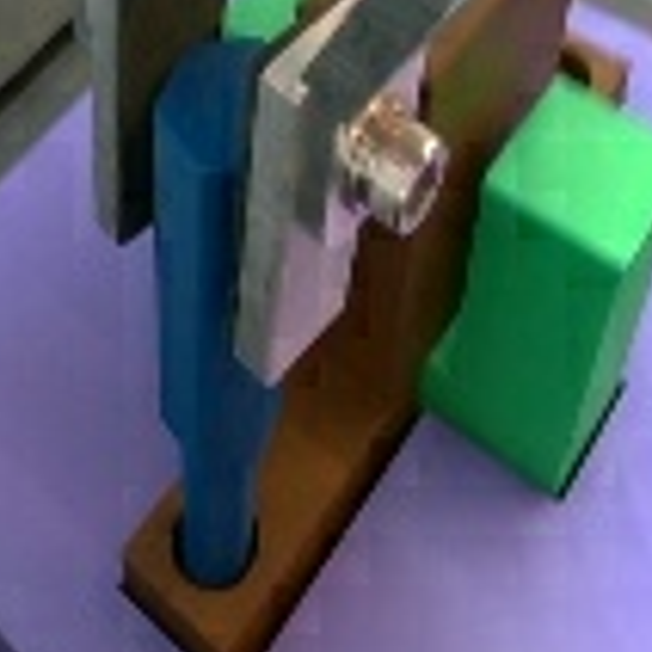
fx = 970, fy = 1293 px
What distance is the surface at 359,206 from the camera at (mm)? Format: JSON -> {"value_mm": 122}
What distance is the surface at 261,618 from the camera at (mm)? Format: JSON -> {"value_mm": 202}
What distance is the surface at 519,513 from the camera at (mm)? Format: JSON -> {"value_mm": 225}
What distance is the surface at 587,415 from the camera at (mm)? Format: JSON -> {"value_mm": 221}
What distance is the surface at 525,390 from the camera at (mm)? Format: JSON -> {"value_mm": 218}
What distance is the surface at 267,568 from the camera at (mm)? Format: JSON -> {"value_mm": 204}
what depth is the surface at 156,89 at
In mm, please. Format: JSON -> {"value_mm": 147}
